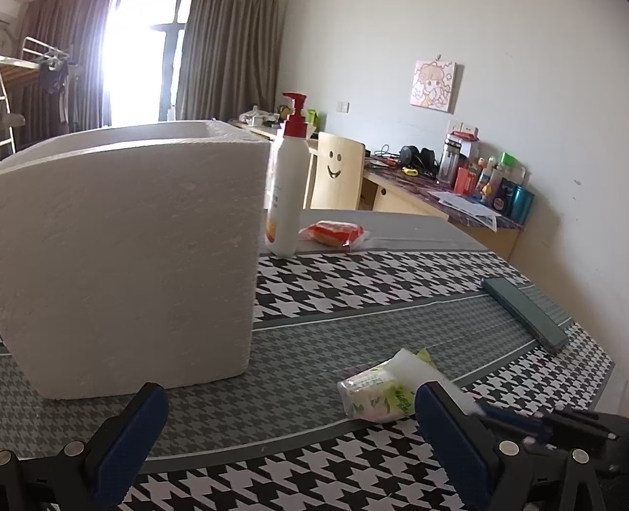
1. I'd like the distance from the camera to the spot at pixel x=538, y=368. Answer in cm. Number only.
26.2
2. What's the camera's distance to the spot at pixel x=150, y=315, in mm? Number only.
142
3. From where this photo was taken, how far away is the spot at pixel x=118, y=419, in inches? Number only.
2.6
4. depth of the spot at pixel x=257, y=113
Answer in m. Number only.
2.813
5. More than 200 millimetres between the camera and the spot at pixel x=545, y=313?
Yes
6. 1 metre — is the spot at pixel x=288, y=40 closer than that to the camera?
No
